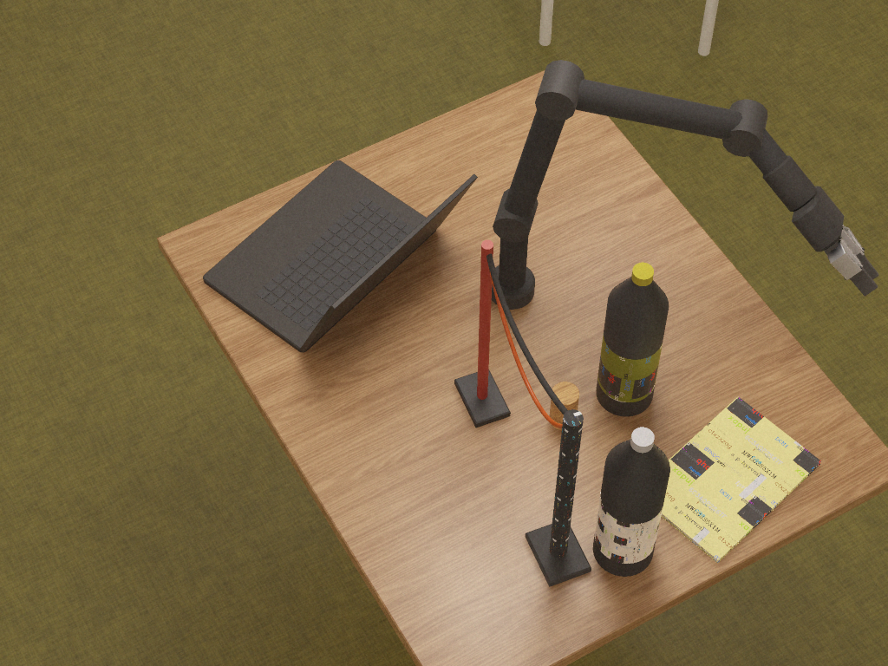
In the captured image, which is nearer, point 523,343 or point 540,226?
point 523,343

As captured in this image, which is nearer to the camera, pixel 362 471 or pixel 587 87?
pixel 587 87

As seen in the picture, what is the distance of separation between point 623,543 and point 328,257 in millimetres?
719

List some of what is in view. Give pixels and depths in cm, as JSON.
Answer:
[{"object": "laptop", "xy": [323, 253], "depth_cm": 288.5}, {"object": "bottle", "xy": [630, 505], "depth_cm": 239.8}]

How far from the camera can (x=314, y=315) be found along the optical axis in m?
2.81

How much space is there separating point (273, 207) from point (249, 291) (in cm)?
18.4

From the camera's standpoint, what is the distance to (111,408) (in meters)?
3.68

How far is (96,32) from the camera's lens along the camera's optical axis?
429.6cm

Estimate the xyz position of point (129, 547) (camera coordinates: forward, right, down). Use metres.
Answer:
(3.494, -0.616, 0.420)

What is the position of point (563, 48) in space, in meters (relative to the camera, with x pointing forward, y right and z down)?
(4.268, 0.285, -0.682)

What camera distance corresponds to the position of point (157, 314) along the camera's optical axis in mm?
3817

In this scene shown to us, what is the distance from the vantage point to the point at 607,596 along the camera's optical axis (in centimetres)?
254.8

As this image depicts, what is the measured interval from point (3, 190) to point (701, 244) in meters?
1.80

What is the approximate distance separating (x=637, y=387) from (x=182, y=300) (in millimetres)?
1464

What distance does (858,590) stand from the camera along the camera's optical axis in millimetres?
3443

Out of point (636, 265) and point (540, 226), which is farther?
point (540, 226)

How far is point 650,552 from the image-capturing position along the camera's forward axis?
8.338 feet

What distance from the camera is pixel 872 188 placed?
4.02 m
